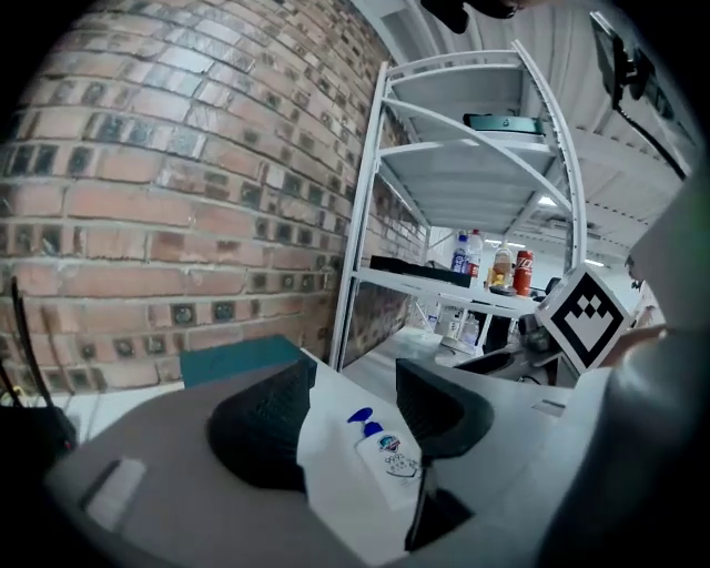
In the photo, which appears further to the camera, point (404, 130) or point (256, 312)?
point (404, 130)

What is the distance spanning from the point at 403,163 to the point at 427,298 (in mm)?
494

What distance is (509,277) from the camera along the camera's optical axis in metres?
0.510

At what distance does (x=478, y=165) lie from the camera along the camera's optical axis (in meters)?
0.399

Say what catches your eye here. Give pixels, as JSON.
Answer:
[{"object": "bottle", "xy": [387, 457]}]

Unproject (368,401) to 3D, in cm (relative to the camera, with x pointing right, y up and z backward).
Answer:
(3.0, -26.3, -31.3)

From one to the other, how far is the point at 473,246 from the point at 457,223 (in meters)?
0.311

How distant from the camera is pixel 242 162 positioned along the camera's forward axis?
0.252 metres

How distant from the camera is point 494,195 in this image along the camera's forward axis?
0.533 m

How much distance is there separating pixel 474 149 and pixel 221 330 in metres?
0.766

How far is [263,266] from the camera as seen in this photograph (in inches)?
13.53

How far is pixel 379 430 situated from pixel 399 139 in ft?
3.777

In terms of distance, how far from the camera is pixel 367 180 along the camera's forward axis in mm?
482

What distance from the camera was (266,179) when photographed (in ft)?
0.991

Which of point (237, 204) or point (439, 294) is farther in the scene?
point (439, 294)

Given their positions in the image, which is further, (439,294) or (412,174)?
(412,174)

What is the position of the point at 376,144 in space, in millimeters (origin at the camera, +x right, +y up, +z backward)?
(74, 458, -480)

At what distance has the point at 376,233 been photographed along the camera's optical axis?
708mm
